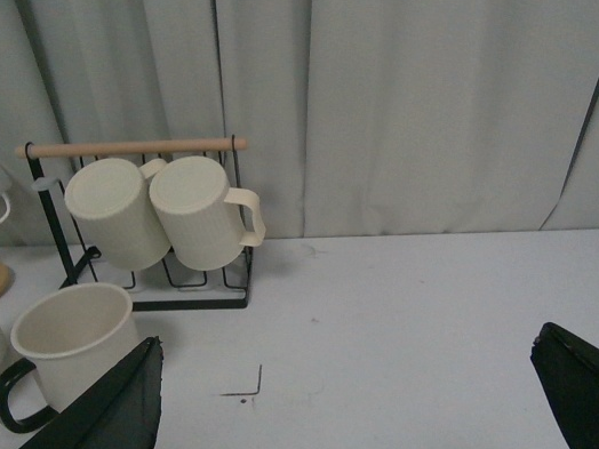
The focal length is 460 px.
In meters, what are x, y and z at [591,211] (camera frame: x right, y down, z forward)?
(0.405, -0.017, 0.632)

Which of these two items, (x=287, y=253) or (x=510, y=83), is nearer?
(x=510, y=83)

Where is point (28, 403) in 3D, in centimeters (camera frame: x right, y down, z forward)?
(-24.8, 16.4, 40.4)

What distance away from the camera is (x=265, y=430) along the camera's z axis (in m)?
0.378

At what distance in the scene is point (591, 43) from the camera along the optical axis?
495mm

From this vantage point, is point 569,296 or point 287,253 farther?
point 287,253

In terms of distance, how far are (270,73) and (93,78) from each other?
0.190 metres

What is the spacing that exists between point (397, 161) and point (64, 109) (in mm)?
406

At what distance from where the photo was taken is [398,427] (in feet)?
1.238

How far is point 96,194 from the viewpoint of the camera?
42.5cm

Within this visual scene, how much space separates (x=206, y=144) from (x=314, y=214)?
0.195m

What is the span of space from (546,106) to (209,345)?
0.469 m

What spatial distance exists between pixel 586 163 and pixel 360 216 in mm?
293

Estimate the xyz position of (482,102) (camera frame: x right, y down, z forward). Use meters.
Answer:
(0.213, -0.142, 0.534)

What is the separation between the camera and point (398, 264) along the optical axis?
590mm

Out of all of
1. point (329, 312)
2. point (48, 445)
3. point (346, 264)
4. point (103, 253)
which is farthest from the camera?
point (346, 264)

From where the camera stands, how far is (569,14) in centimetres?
48.1

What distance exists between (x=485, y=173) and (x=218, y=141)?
34.1 cm

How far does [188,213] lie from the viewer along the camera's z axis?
416mm

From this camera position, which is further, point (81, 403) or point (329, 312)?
point (329, 312)

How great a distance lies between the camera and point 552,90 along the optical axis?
524 mm

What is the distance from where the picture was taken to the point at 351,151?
560 millimetres

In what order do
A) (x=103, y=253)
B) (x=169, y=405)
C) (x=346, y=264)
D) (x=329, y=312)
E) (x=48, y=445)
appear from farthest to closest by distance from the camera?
(x=346, y=264)
(x=329, y=312)
(x=103, y=253)
(x=169, y=405)
(x=48, y=445)
